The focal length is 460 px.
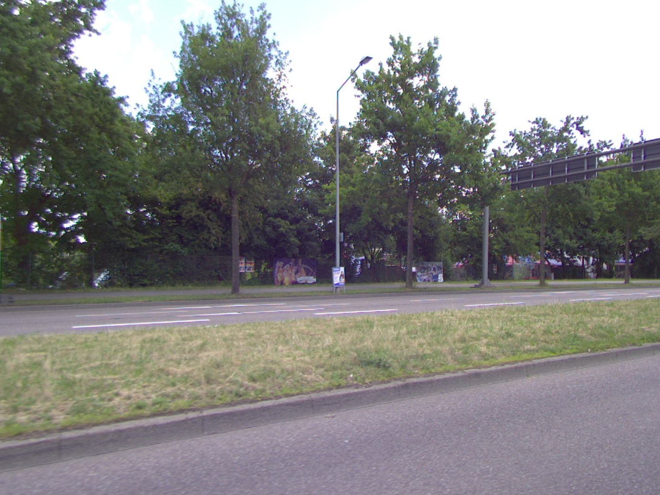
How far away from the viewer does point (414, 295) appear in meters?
19.4

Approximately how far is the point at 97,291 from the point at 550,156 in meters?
26.4

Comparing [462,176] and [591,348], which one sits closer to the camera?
[591,348]

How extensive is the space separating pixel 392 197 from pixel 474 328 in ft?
65.9

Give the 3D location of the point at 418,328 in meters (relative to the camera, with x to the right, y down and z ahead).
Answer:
(1.48, 1.29, 7.69)

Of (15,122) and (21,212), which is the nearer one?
(15,122)

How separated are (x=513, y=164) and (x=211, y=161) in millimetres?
21145

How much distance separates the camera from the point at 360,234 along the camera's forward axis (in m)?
30.6

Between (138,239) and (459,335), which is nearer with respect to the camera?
(459,335)

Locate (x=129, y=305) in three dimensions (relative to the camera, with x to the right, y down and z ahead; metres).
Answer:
(-6.43, 1.80, 14.94)

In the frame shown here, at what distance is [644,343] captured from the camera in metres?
7.15

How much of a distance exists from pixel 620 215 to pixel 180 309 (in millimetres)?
32965

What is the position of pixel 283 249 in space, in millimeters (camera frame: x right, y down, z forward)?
(-2849, 122, 28471)

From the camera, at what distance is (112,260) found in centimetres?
2297

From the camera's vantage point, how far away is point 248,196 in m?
27.0

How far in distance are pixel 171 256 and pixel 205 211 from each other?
3.06 meters

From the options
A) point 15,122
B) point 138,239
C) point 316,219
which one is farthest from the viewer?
point 316,219

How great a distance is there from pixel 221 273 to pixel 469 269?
2406 cm

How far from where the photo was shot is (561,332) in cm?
729

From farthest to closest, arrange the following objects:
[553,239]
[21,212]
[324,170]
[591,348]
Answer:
[553,239], [324,170], [21,212], [591,348]

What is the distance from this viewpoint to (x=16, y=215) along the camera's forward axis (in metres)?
21.0

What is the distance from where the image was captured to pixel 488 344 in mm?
6200

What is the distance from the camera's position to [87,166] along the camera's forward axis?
65.3 feet
